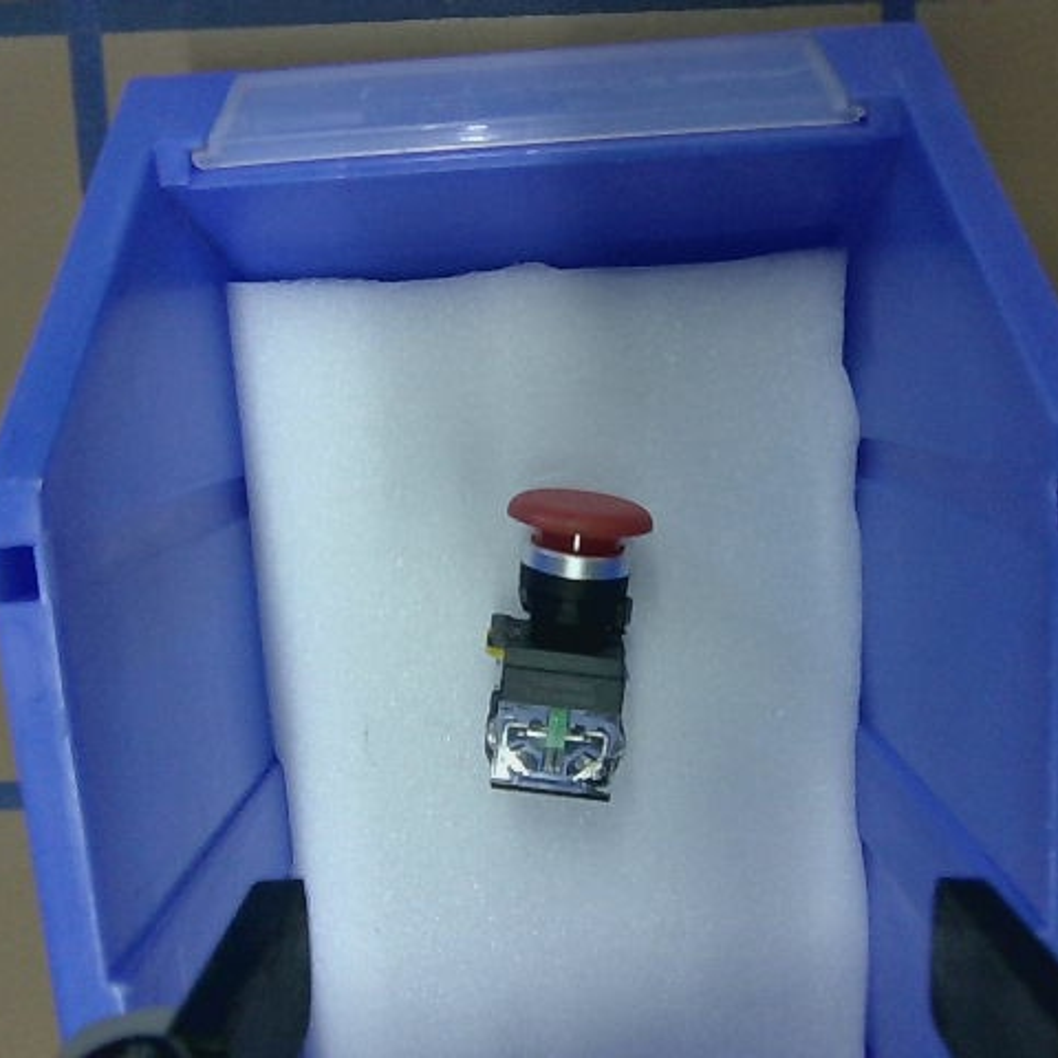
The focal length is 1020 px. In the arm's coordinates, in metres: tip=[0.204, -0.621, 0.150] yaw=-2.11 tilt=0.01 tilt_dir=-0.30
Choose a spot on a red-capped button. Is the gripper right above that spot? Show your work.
Red-capped button: pixel (571, 519)
Spot straight below the gripper: (601, 706)
Offset right in the image ≈ -0.007 m
Offset up in the image ≈ 0.051 m
Image right, in the arm's axes = (cos(yaw), sin(yaw)) = (cos(-2.11), sin(-2.11)) = (-0.513, -0.858)
Image up, in the arm's axes = (-sin(yaw), cos(yaw)) = (0.858, -0.513)
Move = offset right × image right + offset up × image up = -0.007 × (-0.513, -0.858) + 0.051 × (0.858, -0.513) = (0.047, -0.020) m
Target = tip + move = (0.204, -0.621) + (0.047, -0.020) = (0.251, -0.641) m
Length of the move = √(0.047² + (-0.020)²) = 0.051 m
Lined up (within 0.02 m)? 0.051 ≥ 0.02, so no
